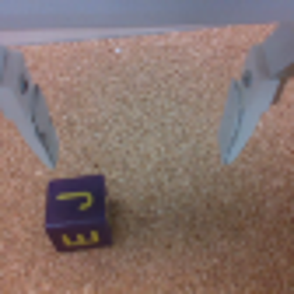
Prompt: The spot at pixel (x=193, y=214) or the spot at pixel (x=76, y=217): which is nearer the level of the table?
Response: The spot at pixel (x=193, y=214) is lower.

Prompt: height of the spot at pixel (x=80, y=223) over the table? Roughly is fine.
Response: Its height is 3 centimetres.

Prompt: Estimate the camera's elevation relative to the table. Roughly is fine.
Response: It's 22 centimetres up.

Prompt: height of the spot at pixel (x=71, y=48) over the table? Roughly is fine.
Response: Its height is 0 centimetres.

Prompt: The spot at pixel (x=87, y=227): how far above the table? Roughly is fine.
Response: It's 3 centimetres up.

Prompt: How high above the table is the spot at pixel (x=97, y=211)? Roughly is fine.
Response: It's 3 centimetres up.

